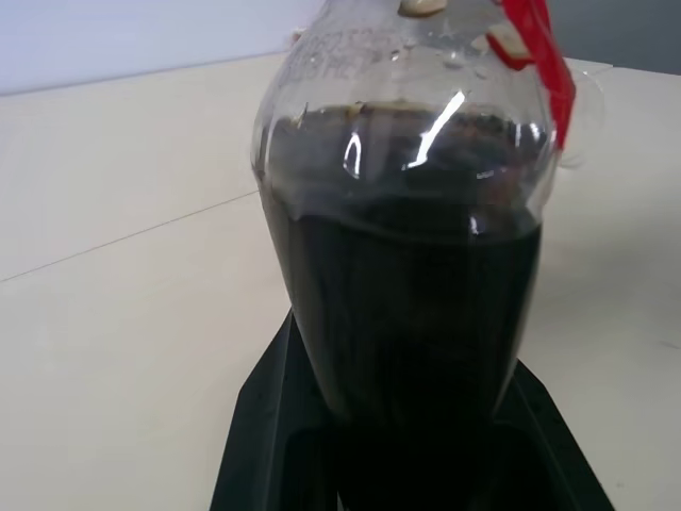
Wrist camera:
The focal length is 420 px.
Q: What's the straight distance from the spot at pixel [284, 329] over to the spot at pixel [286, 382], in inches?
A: 0.5 in
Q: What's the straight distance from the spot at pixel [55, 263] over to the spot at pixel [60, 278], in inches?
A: 0.6 in
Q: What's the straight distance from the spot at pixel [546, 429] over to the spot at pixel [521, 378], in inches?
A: 0.4 in
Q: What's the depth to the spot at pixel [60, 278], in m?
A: 0.212 m
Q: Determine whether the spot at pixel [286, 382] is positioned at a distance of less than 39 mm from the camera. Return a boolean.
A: false
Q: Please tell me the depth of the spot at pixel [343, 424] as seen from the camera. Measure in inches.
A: 2.4 in
